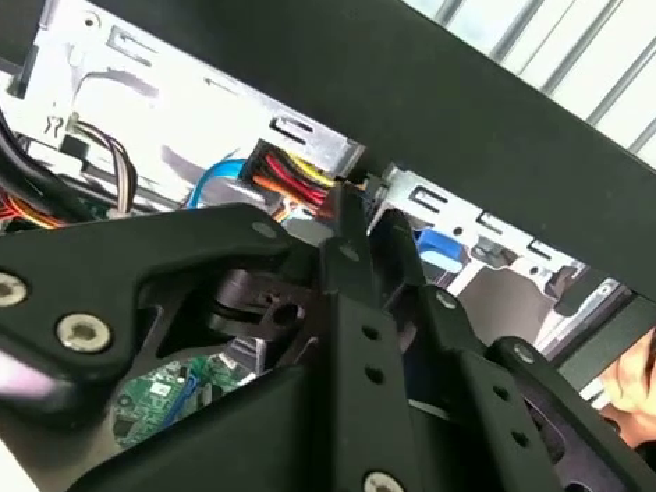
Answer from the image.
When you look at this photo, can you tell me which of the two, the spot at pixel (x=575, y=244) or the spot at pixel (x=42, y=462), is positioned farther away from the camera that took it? Probably the spot at pixel (x=575, y=244).
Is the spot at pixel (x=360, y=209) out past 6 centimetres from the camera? yes
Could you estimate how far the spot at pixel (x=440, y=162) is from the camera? Estimated at 15.5 centimetres.
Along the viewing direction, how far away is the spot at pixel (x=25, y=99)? It's about 24.4 centimetres away.
